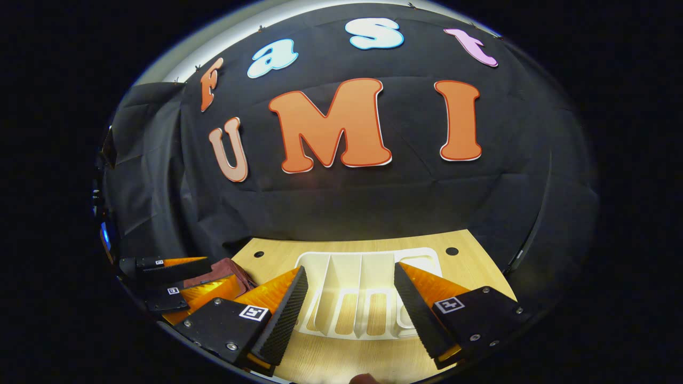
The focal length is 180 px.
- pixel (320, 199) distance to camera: 583 millimeters
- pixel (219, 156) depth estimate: 597 millimeters
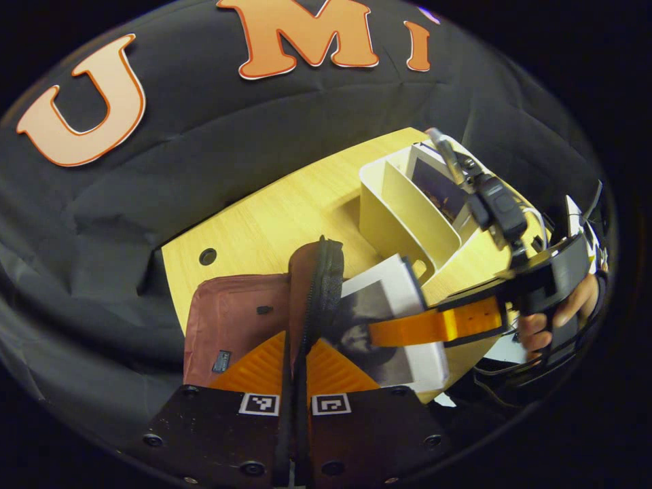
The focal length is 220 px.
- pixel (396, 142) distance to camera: 743 millimeters
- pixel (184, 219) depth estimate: 500 millimeters
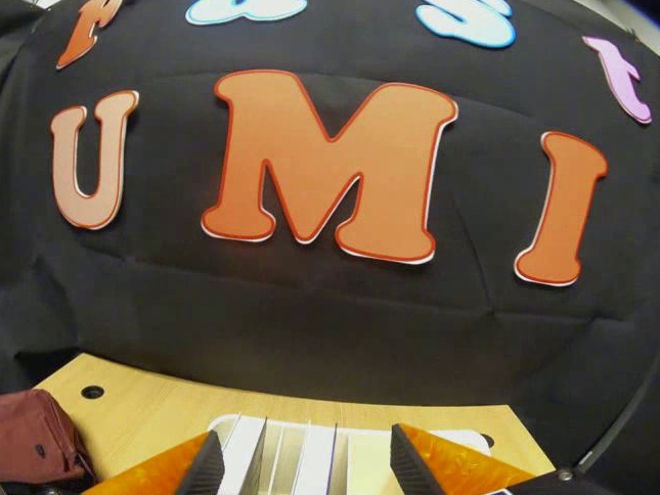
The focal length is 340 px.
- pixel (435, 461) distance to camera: 97 millimeters
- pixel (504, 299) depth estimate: 492 millimeters
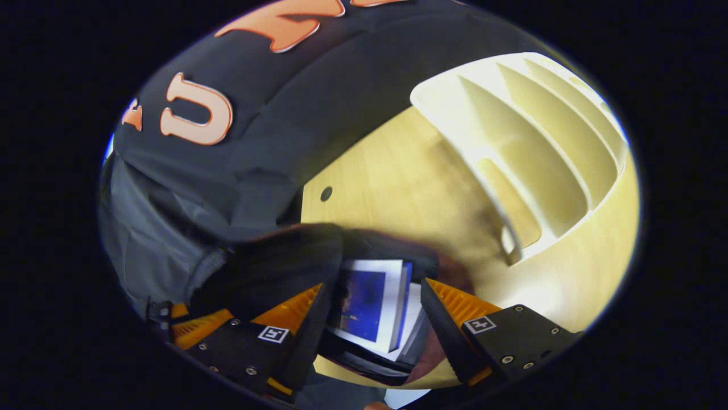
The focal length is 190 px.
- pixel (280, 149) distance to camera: 471 millimeters
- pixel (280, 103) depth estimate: 327 millimeters
